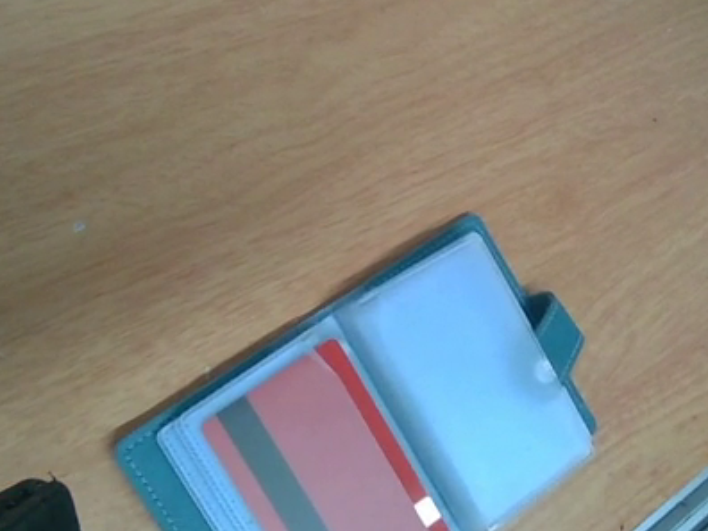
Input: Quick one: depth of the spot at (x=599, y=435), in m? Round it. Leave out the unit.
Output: 0.29
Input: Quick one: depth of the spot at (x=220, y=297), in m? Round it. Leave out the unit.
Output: 0.24
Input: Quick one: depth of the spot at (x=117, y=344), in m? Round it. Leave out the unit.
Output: 0.22
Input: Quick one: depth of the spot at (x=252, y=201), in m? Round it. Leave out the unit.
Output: 0.25
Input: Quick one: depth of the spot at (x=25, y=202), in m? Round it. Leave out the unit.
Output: 0.22
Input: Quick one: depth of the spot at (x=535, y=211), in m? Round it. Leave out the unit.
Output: 0.29
